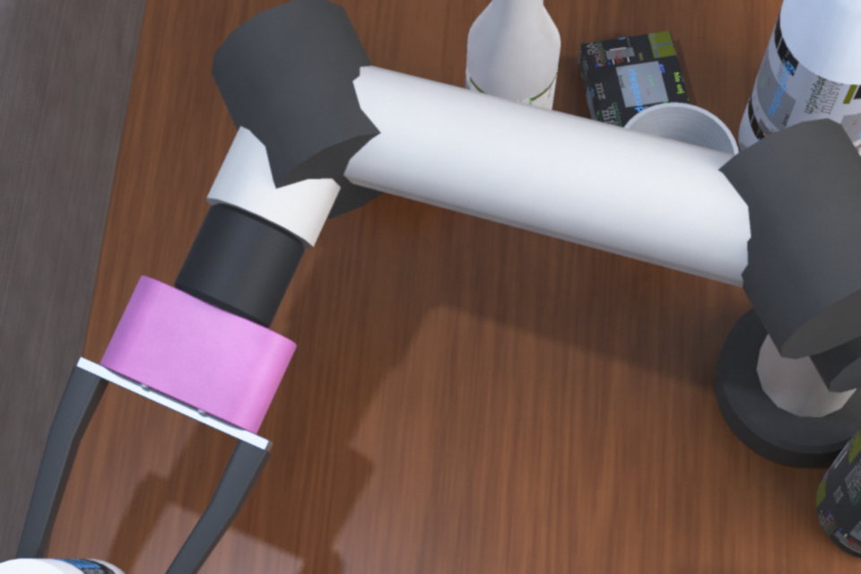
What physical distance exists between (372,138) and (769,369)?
33.0 centimetres

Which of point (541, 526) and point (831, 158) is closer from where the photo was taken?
point (831, 158)

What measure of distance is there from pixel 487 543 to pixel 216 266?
301 mm

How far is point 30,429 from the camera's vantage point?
165.3cm

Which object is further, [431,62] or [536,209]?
[431,62]

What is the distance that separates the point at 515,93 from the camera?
108.9 cm

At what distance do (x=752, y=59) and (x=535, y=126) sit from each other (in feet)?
1.344

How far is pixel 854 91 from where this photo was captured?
106.5cm

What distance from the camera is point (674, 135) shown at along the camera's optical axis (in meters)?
1.163

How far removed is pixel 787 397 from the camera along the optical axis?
42.49 inches

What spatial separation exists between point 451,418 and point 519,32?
263 millimetres

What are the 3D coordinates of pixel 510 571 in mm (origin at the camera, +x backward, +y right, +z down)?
(-1089, 52, 184)

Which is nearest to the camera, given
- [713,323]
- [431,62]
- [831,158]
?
[831,158]

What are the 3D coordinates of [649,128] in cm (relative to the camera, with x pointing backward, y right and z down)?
(-115.2, 15.0, -10.8)

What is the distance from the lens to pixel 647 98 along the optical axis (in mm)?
1200

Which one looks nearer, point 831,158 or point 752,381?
point 831,158

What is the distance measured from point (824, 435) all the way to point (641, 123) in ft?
0.788

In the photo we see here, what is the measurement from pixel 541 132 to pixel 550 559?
0.331m

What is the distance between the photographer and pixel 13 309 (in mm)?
1562

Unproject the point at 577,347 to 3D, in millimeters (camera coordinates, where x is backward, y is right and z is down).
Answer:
(-1152, 100, 41)

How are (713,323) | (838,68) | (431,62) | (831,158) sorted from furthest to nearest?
(431,62) → (713,323) → (838,68) → (831,158)

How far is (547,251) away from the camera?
1181 millimetres

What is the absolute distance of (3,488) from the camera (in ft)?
5.163
